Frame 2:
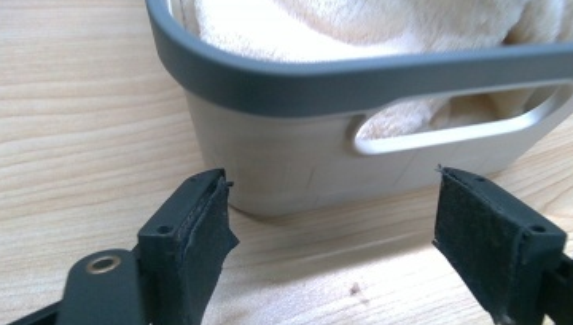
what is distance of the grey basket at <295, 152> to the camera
11.4 cm
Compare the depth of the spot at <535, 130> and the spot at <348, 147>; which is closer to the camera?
the spot at <348, 147>
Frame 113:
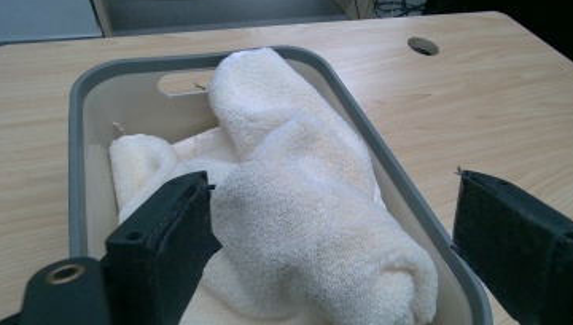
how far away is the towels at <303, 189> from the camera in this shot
16.5 cm
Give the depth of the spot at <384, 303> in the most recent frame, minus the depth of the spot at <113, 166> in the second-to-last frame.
-2.9 cm
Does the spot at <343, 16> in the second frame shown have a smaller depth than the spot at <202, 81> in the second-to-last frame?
no
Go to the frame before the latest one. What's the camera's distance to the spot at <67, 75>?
20.4 cm
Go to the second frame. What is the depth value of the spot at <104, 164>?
25.8 cm
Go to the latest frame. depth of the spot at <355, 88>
43.0 cm
